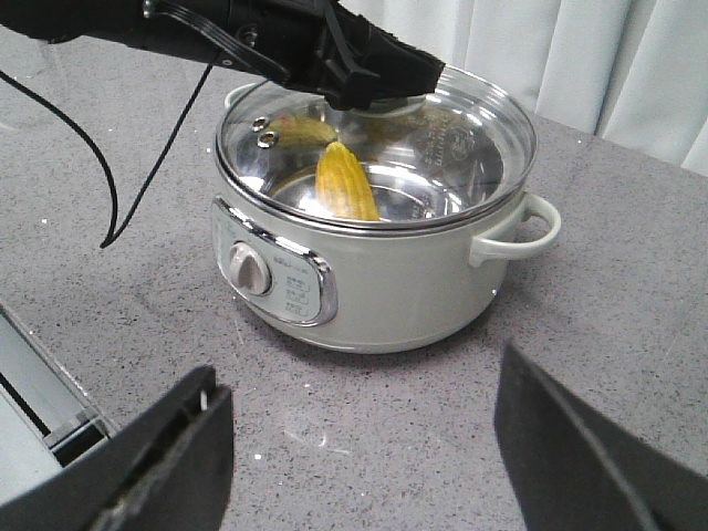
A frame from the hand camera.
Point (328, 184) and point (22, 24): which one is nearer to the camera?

point (22, 24)

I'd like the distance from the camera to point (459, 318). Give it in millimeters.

404 mm

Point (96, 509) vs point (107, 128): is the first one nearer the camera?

yep

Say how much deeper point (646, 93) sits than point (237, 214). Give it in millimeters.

273 mm

